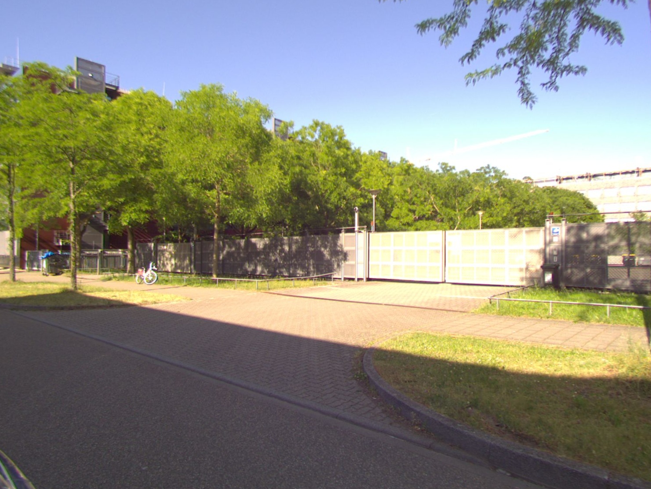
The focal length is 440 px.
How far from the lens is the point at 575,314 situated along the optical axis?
345 inches

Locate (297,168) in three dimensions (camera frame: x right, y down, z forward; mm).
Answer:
(-1557, -4224, 25124)

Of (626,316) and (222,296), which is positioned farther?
(222,296)

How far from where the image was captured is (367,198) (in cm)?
2394

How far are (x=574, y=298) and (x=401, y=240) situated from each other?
348 inches

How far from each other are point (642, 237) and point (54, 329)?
15.6 m

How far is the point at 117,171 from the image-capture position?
1566 cm

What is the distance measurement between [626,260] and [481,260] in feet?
15.4

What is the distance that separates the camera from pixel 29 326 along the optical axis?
368 inches

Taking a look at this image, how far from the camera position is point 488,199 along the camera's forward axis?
34534 millimetres

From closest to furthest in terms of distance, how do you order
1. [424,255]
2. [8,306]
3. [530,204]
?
[8,306], [424,255], [530,204]

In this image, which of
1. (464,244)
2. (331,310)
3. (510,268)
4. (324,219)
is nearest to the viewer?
(331,310)

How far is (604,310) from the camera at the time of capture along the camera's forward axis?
8551 mm

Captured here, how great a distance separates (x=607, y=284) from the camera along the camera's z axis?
43.9ft

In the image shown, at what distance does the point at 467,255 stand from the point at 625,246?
17.3 ft

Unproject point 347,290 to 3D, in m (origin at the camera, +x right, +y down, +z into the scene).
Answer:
(0.81, 1.58, 15.54)

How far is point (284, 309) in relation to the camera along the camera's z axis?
35.7ft

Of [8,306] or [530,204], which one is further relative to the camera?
[530,204]

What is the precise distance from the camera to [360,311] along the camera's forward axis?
1024 centimetres

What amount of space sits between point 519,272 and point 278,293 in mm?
8567

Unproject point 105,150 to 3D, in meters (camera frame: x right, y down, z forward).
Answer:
(-8.22, -3.43, 16.74)

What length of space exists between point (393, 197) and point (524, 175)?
3015 centimetres

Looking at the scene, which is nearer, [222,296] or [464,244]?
[222,296]
